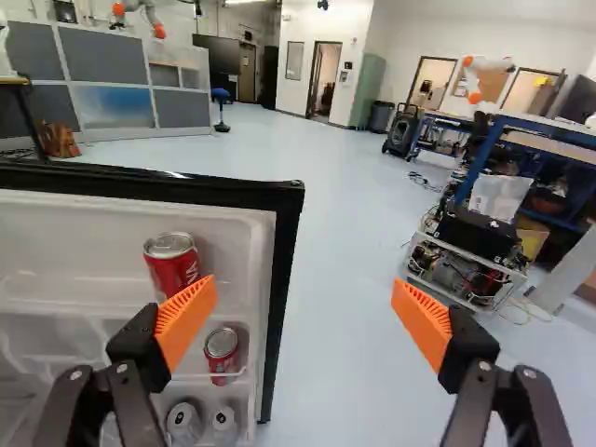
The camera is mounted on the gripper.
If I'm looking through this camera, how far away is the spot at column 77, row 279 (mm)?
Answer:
The camera is separated from the spot at column 77, row 279 by 313 millimetres.
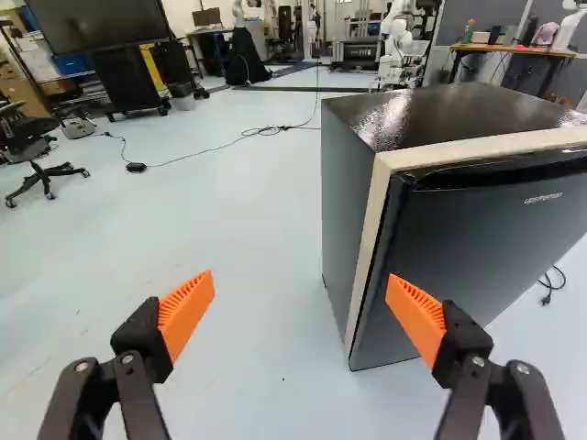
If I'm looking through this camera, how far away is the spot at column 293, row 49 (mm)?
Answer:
The camera is separated from the spot at column 293, row 49 by 6492 millimetres.
